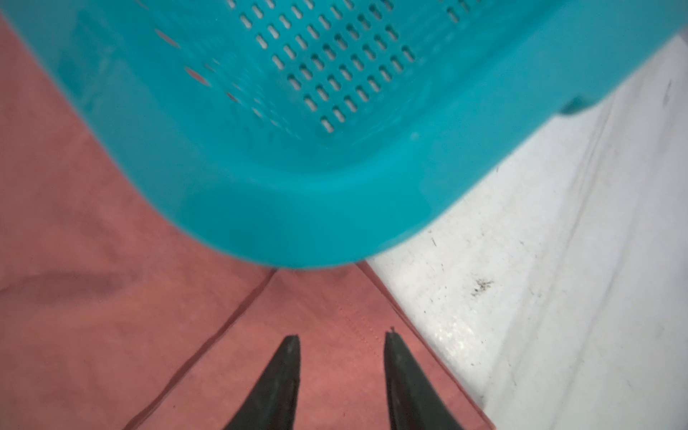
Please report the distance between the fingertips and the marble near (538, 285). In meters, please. 0.127 meters
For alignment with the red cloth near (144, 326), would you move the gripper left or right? left
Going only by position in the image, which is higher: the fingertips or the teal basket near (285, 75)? the teal basket near (285, 75)
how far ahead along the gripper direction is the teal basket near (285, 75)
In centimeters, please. 10.1 centimeters
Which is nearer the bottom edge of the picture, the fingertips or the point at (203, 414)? the point at (203, 414)
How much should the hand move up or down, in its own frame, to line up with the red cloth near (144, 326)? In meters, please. 0.027 meters down
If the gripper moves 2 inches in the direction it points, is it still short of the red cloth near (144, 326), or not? no
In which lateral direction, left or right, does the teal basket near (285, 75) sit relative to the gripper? left
